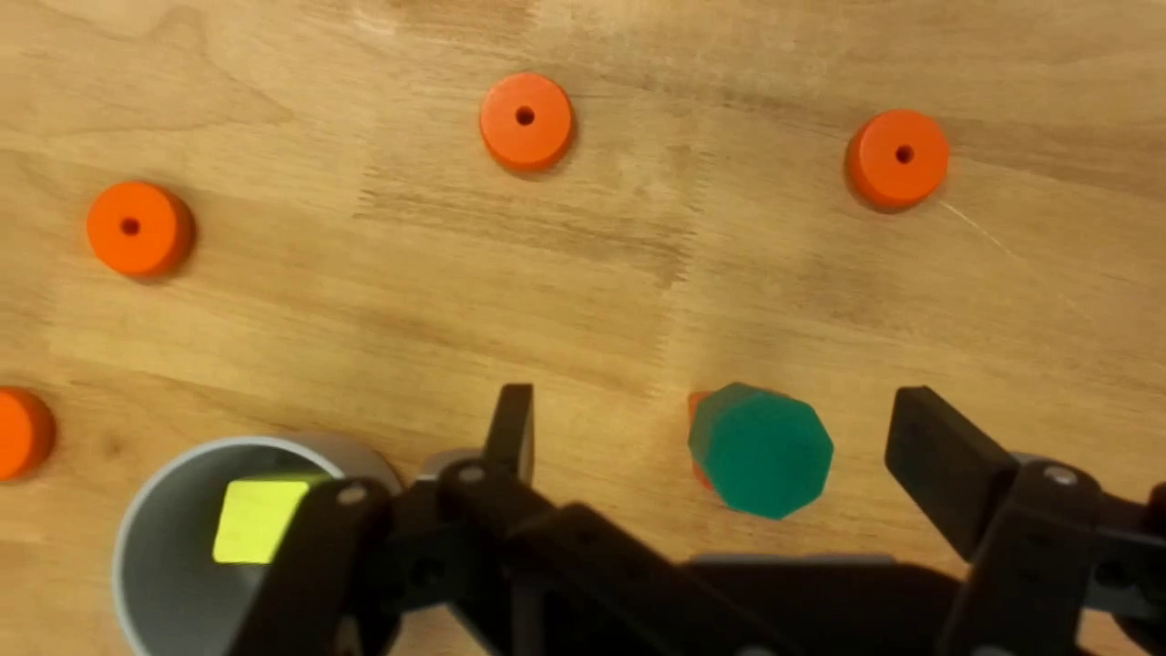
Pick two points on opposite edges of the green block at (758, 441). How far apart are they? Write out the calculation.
Actual span ≈ 3.8 cm
Endpoints: (741, 511), (772, 391)
Apparent span = √((772 − 741)² + (511 − 391)²) = 124 px
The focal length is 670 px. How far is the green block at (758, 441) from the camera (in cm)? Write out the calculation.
Depth = focal length × actual span / apparent span = 670 × 3.8 / 124 = 20.5 cm
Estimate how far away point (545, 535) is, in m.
0.09
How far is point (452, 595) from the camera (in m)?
0.12
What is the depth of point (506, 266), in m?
0.27
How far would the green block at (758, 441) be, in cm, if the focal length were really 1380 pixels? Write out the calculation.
Depth = focal length × actual span / apparent span = 1380 × 3.8 / 124 = 42.3 cm
